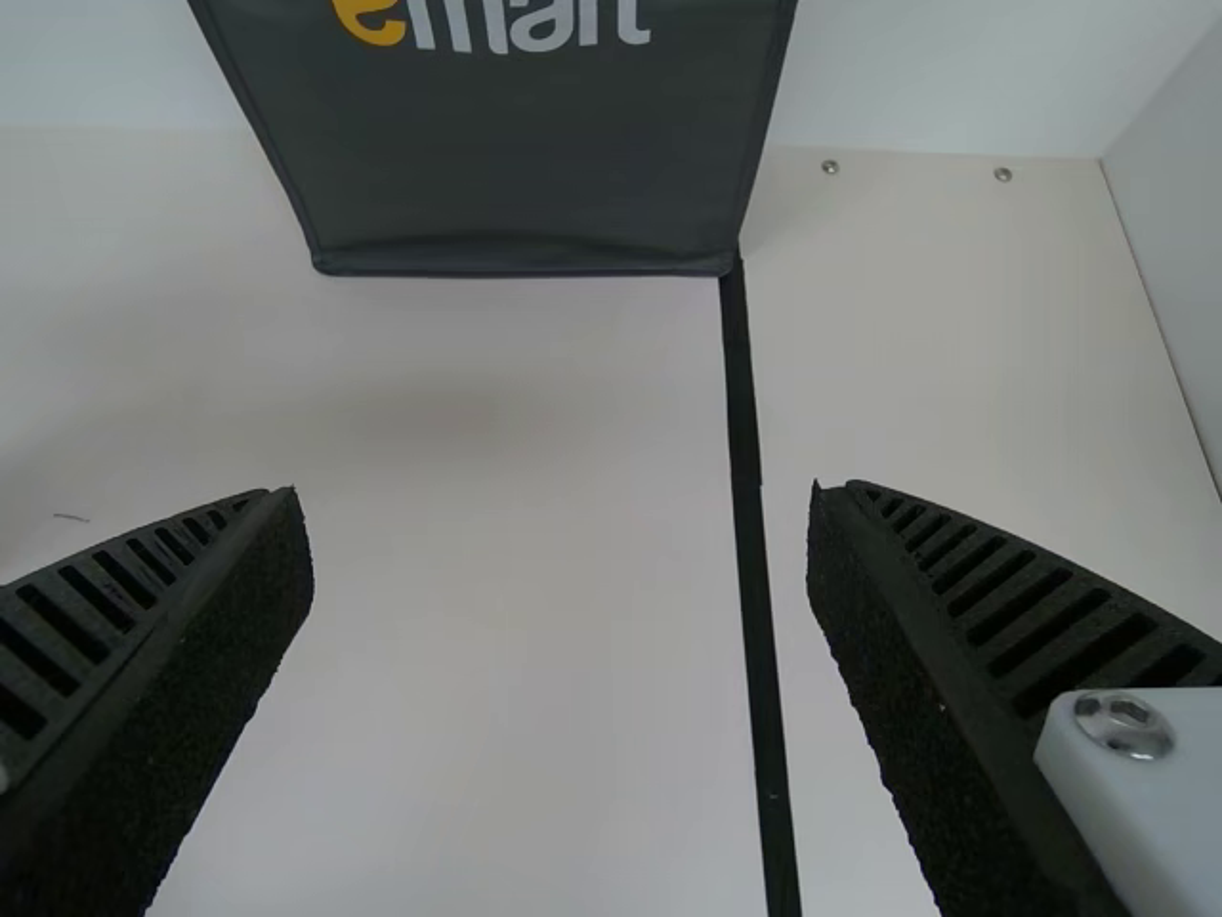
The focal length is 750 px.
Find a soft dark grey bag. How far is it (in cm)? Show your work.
Pixel: (461, 138)
Endpoints: (260, 137), (762, 137)
Size in pixels = 762 - 260 = 502 px
Physical size ≈ 28.8 cm
Depth = focal length · physical size / size in pixels = 750 · 28.8 / 502 = 43.0 cm
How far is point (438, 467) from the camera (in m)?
0.467
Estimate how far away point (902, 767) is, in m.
0.083
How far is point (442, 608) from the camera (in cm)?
43.0
